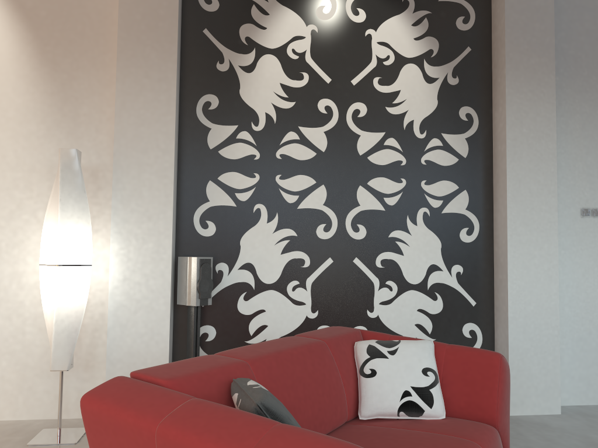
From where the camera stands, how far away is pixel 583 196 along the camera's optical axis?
162 inches

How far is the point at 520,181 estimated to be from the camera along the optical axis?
3833 mm

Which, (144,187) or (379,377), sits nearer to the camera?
(379,377)

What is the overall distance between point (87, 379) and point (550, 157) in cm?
369

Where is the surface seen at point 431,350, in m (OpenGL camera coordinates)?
(0.65, -0.62, -2.55)

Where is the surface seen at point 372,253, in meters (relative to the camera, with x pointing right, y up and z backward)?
(0.55, -0.22, -3.86)

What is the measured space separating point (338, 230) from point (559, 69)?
7.32 feet

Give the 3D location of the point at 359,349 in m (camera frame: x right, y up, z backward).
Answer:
(0.30, -0.62, -2.58)

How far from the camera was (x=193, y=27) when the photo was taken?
12.4 ft

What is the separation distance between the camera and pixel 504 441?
2.43 meters

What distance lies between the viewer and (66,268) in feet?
10.3

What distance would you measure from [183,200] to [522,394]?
2.81 meters

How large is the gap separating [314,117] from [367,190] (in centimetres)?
67

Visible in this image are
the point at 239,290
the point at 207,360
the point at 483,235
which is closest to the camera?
the point at 207,360

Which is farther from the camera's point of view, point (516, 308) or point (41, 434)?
point (516, 308)

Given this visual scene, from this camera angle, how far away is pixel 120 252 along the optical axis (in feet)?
11.3

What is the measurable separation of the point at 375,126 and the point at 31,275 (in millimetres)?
2672

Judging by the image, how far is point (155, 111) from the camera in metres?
3.52

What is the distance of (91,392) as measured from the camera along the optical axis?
5.24 ft

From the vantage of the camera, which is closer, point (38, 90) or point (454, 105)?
point (38, 90)

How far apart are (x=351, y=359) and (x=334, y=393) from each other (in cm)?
27

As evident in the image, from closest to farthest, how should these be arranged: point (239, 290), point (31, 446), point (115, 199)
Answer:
point (31, 446) < point (115, 199) < point (239, 290)

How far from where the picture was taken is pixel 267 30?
3858 mm
